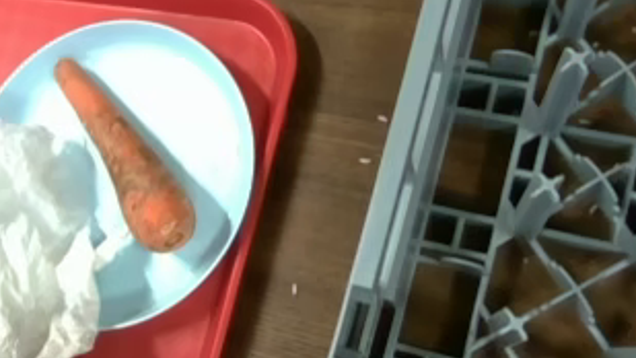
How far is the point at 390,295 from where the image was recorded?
0.284 m

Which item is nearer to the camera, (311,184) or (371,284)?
(371,284)

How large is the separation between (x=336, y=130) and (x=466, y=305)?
11.7 centimetres

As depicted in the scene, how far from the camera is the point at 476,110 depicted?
0.347 meters

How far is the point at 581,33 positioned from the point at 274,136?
0.158 m

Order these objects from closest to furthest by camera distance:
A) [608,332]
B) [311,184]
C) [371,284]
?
[371,284], [608,332], [311,184]

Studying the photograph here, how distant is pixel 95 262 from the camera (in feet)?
1.190

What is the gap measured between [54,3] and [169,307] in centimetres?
22.5

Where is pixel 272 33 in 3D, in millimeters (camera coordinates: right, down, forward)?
(-27, -83, 391)

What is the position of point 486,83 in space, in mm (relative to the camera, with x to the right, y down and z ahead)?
(83, -47, 350)

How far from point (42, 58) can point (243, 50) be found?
0.414 ft

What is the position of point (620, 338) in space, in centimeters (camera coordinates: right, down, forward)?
(14.0, 7.5, 32.2)

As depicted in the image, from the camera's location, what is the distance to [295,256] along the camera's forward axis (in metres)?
0.363

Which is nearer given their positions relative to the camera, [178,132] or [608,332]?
[608,332]

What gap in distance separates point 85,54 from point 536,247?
0.281 meters

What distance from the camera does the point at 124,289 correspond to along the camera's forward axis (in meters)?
0.369

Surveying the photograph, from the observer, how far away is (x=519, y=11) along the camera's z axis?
1.203ft

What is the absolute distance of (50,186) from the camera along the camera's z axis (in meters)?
0.362

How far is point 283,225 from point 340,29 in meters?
0.117

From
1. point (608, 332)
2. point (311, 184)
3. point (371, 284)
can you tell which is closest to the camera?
point (371, 284)

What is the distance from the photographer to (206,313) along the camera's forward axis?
360mm

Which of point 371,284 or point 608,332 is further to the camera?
point 608,332

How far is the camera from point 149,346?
36.2 cm
